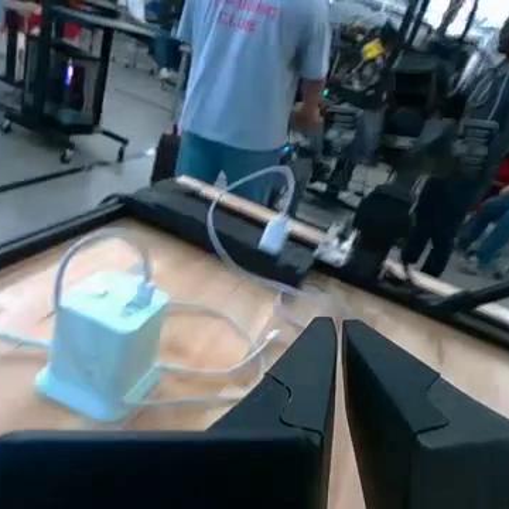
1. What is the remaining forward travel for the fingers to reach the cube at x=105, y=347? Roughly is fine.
20cm from the fingertips.
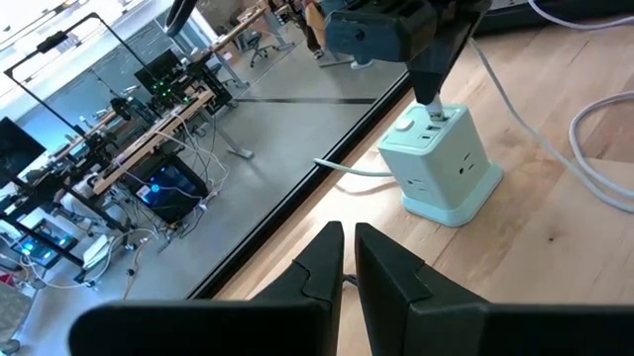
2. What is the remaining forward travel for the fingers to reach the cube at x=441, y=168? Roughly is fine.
16cm from the fingertips.
